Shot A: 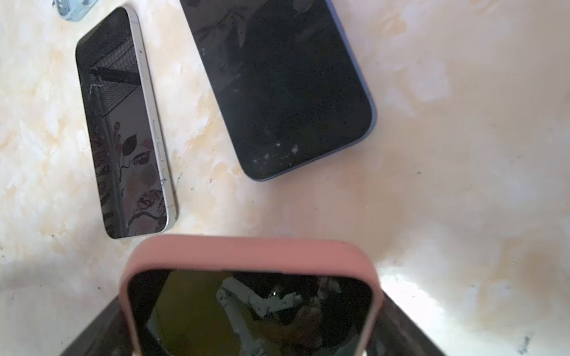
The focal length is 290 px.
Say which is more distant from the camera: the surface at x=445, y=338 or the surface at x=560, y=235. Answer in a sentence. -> My answer is the surface at x=445, y=338.
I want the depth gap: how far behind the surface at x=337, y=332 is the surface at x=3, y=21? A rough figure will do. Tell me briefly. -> Just about 0.16 metres.
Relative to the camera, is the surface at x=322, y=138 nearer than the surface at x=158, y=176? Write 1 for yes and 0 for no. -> 1
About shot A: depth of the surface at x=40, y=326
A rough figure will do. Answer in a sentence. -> The depth is 0.30 metres.
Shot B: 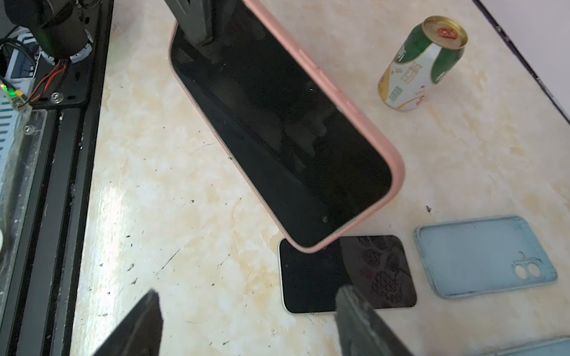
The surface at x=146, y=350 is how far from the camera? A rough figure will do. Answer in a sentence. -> I'd estimate 0.08 metres.
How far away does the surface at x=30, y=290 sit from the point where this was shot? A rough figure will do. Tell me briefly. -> Close to 0.27 metres.
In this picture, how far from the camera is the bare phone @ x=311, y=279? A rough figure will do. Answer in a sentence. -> I'd say 0.32 metres.
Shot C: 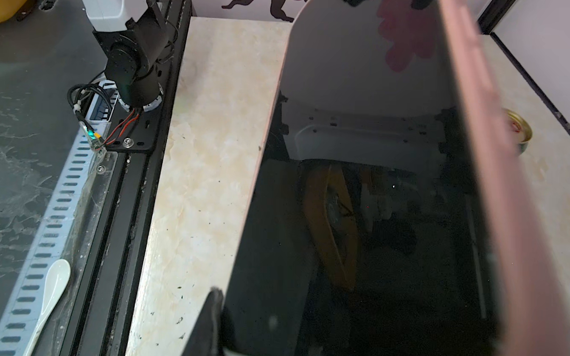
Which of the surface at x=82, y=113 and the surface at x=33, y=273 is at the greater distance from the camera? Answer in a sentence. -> I think the surface at x=82, y=113.
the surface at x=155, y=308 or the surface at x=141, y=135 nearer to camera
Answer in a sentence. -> Pretty sure it's the surface at x=155, y=308.
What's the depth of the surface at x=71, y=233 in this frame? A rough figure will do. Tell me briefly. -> Roughly 0.33 metres from the viewpoint.
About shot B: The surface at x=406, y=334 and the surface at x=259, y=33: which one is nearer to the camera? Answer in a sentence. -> The closer one is the surface at x=259, y=33.
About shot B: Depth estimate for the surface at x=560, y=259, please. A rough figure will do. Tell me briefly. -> 0.40 metres or so.
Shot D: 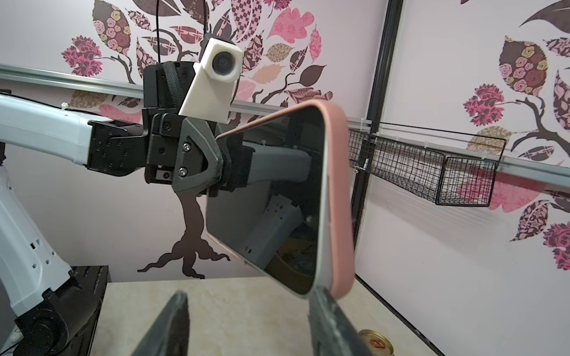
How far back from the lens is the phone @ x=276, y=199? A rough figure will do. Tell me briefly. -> 0.14 metres or so.
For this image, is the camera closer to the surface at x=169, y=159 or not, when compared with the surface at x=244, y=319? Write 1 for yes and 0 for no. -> 1
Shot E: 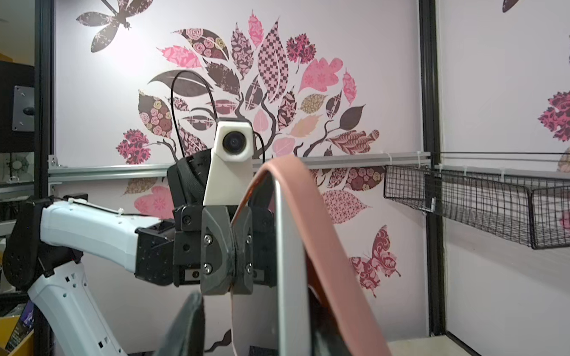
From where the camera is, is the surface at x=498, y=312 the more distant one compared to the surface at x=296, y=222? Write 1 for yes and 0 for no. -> 1
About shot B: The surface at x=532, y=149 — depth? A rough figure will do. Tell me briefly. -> Depth: 0.46 metres.
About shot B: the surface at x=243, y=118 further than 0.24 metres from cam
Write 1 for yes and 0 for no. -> 0
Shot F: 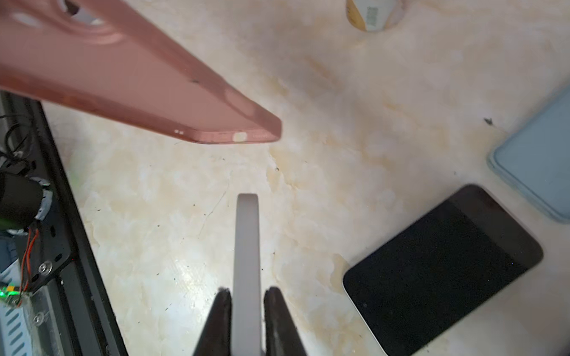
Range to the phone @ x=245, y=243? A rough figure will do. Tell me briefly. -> 0.09 metres from the camera.
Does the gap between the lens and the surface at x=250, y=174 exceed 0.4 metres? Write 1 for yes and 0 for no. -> 0
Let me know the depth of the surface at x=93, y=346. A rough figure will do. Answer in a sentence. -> I'd say 0.30 metres.
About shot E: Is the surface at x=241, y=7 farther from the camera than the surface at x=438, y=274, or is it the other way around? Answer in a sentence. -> The surface at x=438, y=274 is farther.
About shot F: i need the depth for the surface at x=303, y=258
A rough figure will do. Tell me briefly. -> 0.29 metres.
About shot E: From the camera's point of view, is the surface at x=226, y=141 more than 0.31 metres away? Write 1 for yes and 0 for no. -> 0
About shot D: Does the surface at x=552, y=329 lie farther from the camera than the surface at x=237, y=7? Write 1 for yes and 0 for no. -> 0
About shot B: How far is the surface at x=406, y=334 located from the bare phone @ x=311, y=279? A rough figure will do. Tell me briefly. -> Around 0.11 metres, point to point.
